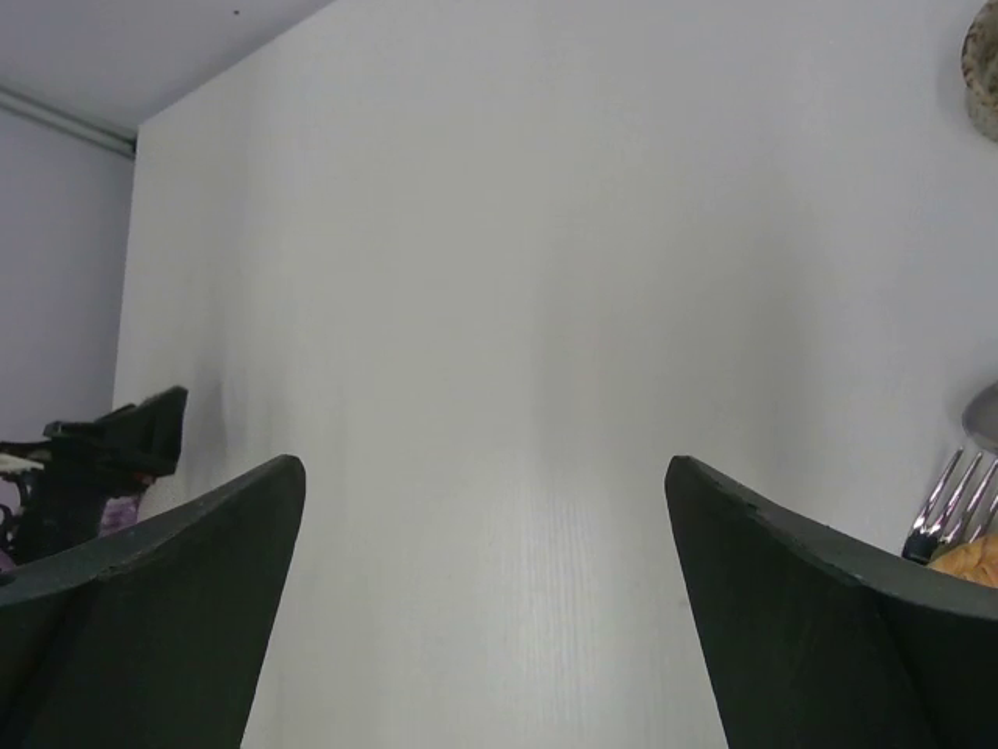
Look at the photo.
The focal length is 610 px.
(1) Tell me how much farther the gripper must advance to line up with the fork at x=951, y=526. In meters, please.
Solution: 0.043 m
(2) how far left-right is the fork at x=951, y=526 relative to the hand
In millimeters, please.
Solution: right: 207 mm
